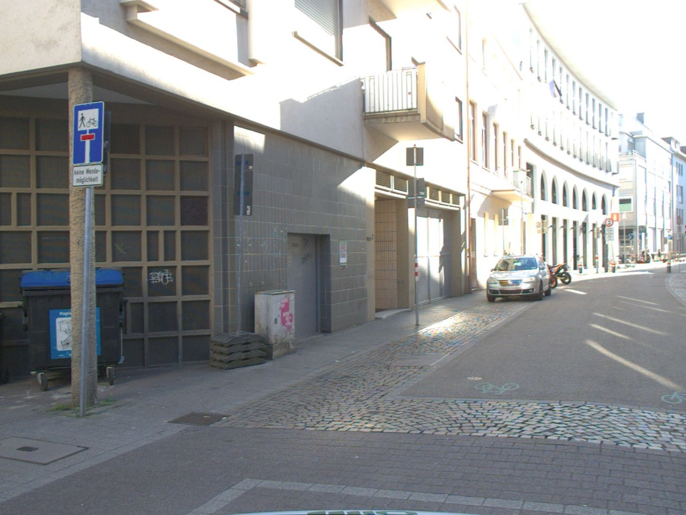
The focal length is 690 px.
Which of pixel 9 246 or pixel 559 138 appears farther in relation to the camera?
pixel 559 138

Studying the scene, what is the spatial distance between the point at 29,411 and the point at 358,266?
8875 millimetres

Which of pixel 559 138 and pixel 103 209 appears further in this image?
pixel 559 138

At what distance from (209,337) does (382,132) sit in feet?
26.2

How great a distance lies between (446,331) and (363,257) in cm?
271

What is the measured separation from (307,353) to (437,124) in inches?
281

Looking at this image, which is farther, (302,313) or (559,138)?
(559,138)

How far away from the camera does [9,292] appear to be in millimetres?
9457

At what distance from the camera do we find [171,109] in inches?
379

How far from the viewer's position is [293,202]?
493 inches

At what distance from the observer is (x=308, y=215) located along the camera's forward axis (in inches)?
513

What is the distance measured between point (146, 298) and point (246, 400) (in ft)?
9.28

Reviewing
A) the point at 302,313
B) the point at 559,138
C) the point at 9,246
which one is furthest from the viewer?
the point at 559,138

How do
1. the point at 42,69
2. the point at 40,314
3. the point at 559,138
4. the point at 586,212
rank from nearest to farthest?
the point at 42,69 < the point at 40,314 < the point at 559,138 < the point at 586,212

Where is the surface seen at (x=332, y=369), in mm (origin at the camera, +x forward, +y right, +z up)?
(10236, -162, -1576)

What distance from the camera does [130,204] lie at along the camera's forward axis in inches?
398

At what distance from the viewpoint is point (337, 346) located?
1243cm

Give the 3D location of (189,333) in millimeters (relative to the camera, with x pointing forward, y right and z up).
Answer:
(10367, -2304, -1092)

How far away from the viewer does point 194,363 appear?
10350 mm

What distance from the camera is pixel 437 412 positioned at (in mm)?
6789

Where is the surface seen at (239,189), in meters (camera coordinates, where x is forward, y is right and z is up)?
(10.34, -1.56, 0.98)

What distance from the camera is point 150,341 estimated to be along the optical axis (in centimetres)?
1025

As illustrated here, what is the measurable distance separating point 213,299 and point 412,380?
11.3 feet
